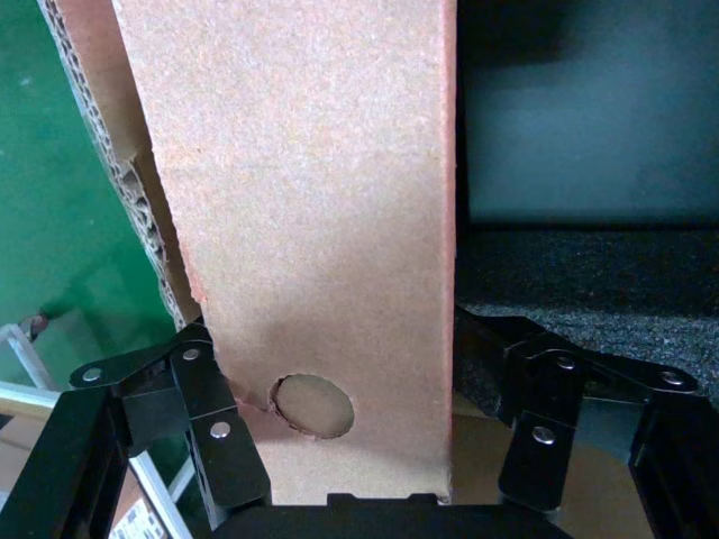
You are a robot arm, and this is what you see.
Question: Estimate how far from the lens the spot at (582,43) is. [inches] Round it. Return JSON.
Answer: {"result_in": 11}

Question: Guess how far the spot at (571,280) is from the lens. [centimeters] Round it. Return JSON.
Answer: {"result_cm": 31}

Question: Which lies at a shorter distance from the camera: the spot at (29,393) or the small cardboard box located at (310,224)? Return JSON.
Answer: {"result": "small cardboard box located at (310,224)"}

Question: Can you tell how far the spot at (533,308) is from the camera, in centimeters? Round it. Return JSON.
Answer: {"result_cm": 30}

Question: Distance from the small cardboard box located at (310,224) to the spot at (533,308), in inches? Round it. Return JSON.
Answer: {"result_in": 9}

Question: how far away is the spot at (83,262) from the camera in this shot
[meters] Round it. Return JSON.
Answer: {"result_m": 1.47}

